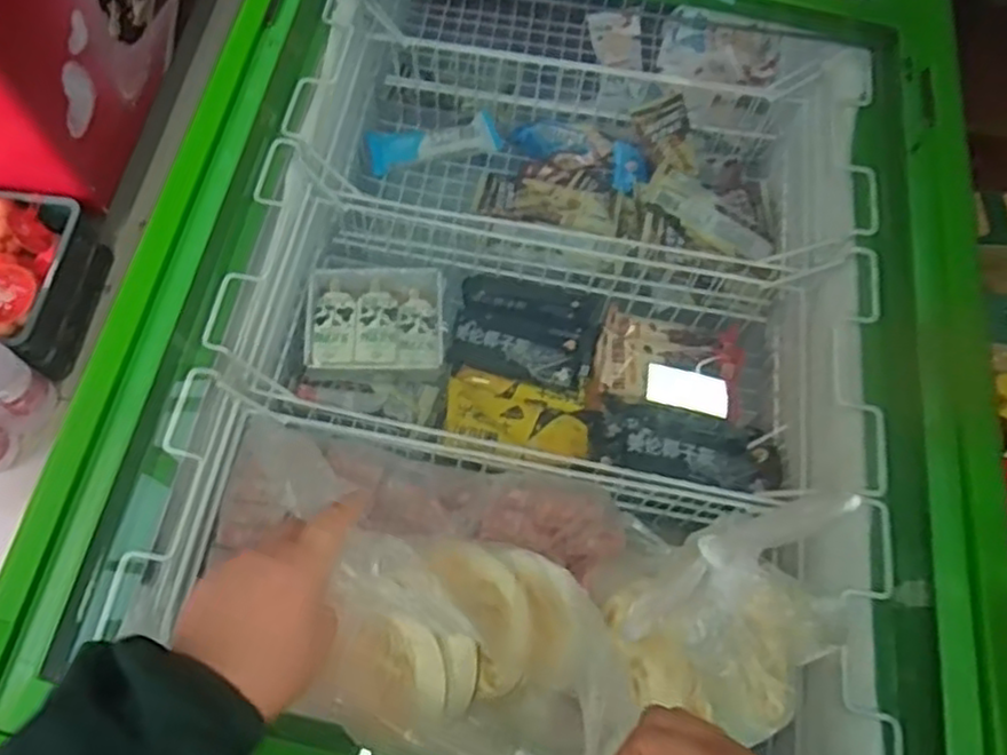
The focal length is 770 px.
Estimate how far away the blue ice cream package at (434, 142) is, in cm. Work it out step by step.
Edges: (365, 156), (497, 127)
True size ≈ 20.2 cm
Size in pixels = √((497 - 365)² + (156 - 127)²) = 135 px
Distance = focal length · true size / size in pixels = 770 · 20.2 / 135 = 115.2 cm
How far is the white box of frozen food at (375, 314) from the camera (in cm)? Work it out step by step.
Edges: (304, 321), (445, 321)
True size ≈ 17.7 cm
Size in pixels = 445 - 304 = 141 px
Distance = focal length · true size / size in pixels = 770 · 17.7 / 141 = 96.7 cm
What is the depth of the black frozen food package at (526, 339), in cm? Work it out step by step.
Edges: (453, 317), (596, 348)
True size ≈ 19.0 cm
Size in pixels = √((596 - 453)² + (348 - 317)²) = 146 px
Distance = focal length · true size / size in pixels = 770 · 19.0 / 146 = 100.2 cm
